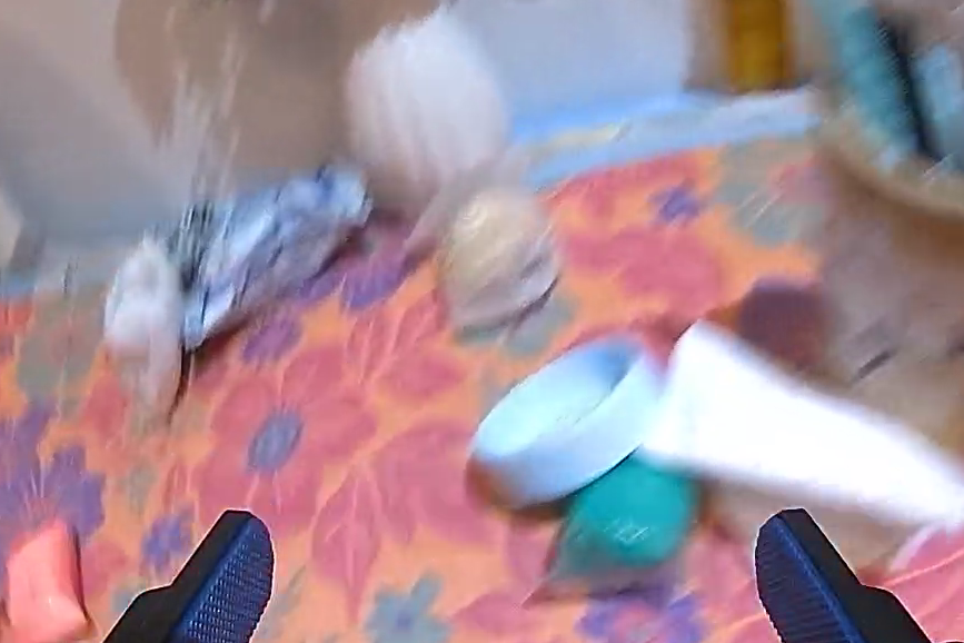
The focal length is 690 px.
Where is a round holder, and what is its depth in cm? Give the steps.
Position in the image: (597, 425)
Edges: (489, 477), (657, 365)
Apparent size = √((657 − 489)² + (477 − 365)²) = 202 px
Actual size ≈ 6.6 cm
Depth = focal length × actual size ÷ apparent size = 690 × 6.6 ÷ 202 = 22.5 cm
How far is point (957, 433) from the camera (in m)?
0.17
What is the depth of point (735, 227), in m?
0.32
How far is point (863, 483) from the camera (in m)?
0.16
